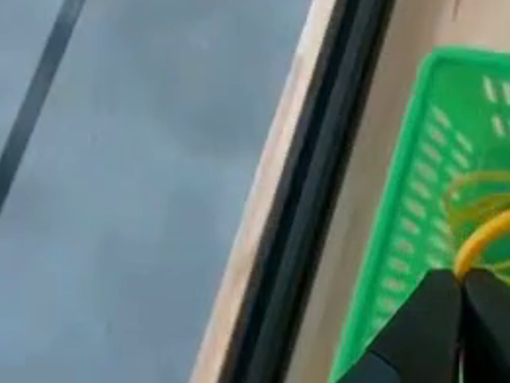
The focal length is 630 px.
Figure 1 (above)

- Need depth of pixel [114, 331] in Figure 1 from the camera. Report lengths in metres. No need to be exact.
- Measured from the camera, pixel [114, 331] in Figure 1 is 1.5 m away.
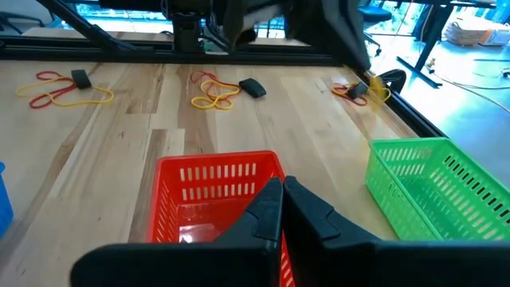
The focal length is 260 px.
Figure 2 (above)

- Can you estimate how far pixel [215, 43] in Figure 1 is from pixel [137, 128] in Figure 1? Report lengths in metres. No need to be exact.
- The direct distance between pixel [137, 128] in Figure 1 and pixel [215, 43] in Figure 1 works out to 0.3 m.
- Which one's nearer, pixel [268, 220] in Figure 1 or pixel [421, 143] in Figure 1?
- Comparing pixel [268, 220] in Figure 1 and pixel [421, 143] in Figure 1, the smaller distance from the camera belongs to pixel [421, 143] in Figure 1.
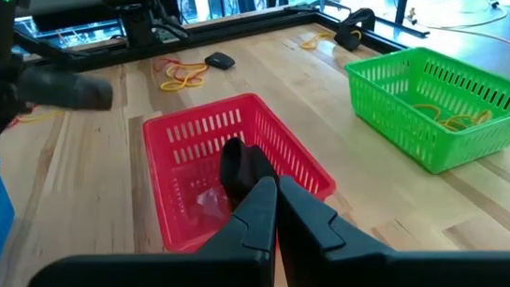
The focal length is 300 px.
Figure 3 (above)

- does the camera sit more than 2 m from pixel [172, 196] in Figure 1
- nope
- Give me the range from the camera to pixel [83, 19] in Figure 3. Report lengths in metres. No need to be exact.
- Pixel [83, 19] in Figure 3 has a depth from the camera of 0.8 m.
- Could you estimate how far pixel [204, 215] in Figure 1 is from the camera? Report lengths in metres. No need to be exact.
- The distance between the lens and pixel [204, 215] in Figure 1 is 1.4 m.
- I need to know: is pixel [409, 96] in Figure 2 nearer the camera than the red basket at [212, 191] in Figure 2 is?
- nope
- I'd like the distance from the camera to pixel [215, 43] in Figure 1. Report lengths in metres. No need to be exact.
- Pixel [215, 43] in Figure 1 sits 1.5 m from the camera.
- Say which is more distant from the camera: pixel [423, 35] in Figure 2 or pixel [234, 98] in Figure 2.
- When pixel [423, 35] in Figure 2 and pixel [234, 98] in Figure 2 are compared by camera distance, the farther is pixel [423, 35] in Figure 2.
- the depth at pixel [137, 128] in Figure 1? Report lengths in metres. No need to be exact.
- The distance from the camera to pixel [137, 128] in Figure 1 is 1.6 m.
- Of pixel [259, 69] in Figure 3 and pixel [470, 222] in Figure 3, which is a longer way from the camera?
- Depth comparison of pixel [259, 69] in Figure 3 and pixel [470, 222] in Figure 3: the farther is pixel [259, 69] in Figure 3.
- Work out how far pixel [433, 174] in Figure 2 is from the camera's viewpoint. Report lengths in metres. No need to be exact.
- The distance from the camera to pixel [433, 174] in Figure 2 is 0.3 m.
